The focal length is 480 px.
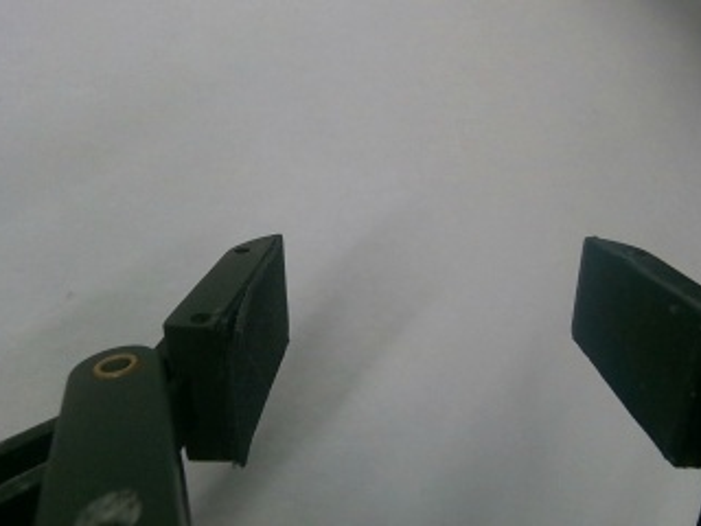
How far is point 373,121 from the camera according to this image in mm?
181

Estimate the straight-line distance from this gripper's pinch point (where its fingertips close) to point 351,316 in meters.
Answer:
0.04

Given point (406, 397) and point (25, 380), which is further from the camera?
point (406, 397)

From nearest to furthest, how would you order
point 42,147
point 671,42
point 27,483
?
point 27,483 < point 42,147 < point 671,42

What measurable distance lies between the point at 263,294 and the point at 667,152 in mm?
224

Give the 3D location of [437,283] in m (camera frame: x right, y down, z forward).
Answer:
(0.029, 0.007, 0.159)

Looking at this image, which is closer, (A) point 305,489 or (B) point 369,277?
(A) point 305,489

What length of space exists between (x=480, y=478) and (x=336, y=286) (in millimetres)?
71

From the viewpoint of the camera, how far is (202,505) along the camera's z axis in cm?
11.8

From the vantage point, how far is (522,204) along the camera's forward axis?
0.18 m

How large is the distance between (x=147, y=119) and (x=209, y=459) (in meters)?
0.12

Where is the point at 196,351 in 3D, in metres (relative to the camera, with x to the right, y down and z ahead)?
(-0.022, 0.013, 0.070)

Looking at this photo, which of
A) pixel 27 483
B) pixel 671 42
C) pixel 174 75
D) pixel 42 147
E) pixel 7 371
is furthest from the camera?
pixel 671 42

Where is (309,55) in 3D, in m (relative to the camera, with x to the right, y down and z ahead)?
(-0.015, -0.081, 0.187)

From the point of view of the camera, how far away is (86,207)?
0.14 meters

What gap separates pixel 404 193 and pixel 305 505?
0.342 ft

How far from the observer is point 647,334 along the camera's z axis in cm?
7.9

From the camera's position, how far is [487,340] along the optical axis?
6.09 inches

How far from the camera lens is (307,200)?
160 millimetres

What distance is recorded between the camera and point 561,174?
0.20 meters

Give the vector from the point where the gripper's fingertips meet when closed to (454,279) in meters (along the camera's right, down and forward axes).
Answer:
(0.018, 0.004, 0.051)

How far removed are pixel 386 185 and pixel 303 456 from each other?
0.09 meters

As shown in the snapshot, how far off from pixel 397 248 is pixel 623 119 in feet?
0.48

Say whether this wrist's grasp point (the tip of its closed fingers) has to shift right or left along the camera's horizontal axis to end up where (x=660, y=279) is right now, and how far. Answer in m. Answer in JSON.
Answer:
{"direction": "right", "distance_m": 0.035}

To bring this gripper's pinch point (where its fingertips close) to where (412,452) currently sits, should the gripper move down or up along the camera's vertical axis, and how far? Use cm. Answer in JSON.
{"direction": "down", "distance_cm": 5.2}

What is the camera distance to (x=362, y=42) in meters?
0.20

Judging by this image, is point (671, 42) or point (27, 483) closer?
point (27, 483)
